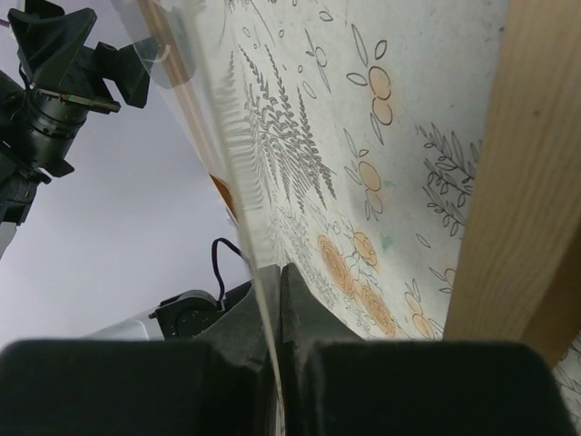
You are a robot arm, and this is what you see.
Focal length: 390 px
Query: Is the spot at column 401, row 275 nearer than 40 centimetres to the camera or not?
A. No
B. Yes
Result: B
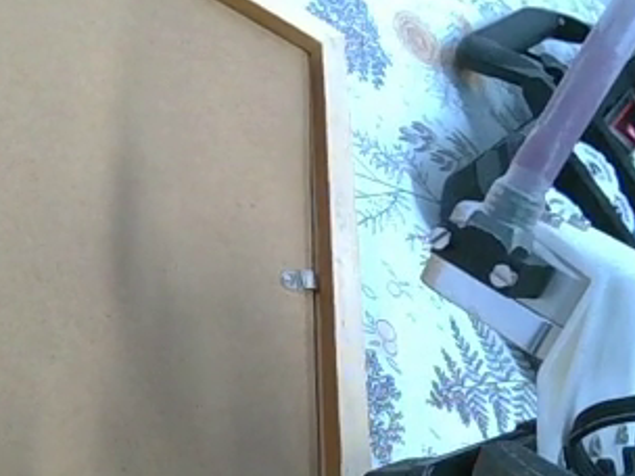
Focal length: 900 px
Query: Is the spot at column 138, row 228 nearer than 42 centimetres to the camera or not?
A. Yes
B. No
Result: A
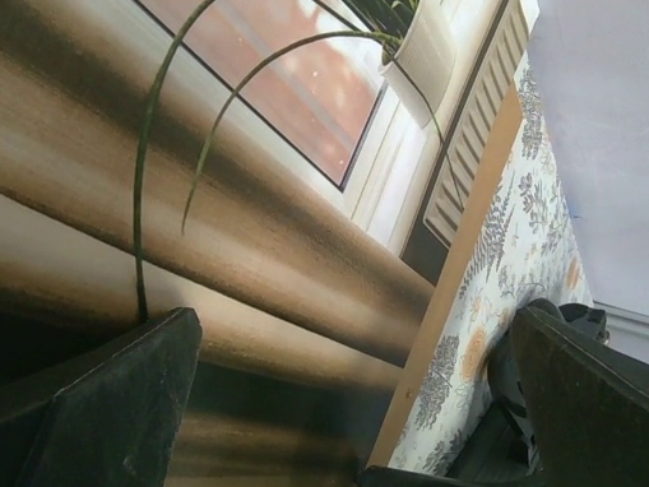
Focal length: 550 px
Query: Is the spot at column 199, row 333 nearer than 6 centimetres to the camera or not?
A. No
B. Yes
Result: A
